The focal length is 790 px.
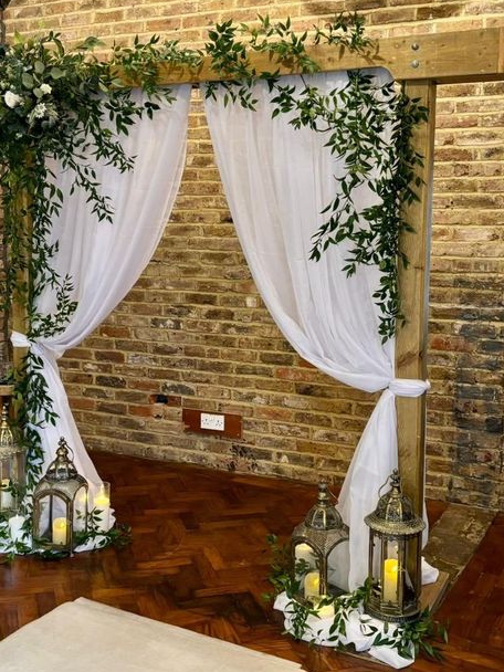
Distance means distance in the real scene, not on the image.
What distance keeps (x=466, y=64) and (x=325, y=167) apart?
1.90 feet

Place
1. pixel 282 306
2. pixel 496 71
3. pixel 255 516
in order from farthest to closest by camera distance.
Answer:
pixel 255 516 > pixel 282 306 > pixel 496 71

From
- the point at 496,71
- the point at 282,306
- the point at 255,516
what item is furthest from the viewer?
the point at 255,516

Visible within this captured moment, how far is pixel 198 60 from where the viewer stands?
112 inches

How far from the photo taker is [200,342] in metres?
4.50

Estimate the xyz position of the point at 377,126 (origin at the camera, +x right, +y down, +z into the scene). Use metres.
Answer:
(0.43, -0.71, 2.67)

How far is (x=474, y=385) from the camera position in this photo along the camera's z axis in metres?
3.87

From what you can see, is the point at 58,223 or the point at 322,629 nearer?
the point at 322,629

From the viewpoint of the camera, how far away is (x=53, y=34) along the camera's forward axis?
2943mm

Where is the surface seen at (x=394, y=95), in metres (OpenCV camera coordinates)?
(0.49, -0.83, 2.71)

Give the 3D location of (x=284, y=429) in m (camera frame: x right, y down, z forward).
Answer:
(0.17, 0.50, 4.34)

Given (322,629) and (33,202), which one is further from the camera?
(33,202)

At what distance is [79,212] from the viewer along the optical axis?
3.31m

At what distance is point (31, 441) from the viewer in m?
3.44

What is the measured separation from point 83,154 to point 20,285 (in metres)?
0.65

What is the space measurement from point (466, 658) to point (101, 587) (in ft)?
4.39

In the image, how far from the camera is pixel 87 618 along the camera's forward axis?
9.31ft

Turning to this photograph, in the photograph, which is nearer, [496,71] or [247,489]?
[496,71]

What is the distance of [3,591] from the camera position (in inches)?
119

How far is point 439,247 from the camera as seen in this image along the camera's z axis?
3870 mm

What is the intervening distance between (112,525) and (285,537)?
771mm

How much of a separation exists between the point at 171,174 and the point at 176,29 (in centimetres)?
161

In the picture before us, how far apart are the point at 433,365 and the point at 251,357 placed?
0.99m
